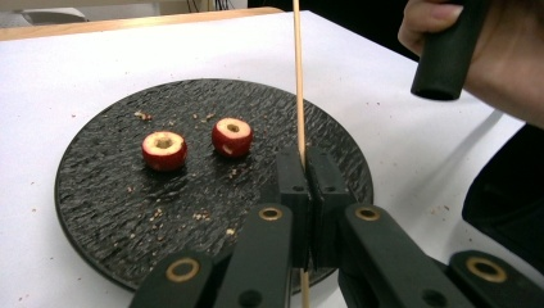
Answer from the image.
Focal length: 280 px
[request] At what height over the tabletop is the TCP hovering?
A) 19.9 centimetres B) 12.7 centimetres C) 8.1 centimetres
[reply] C)
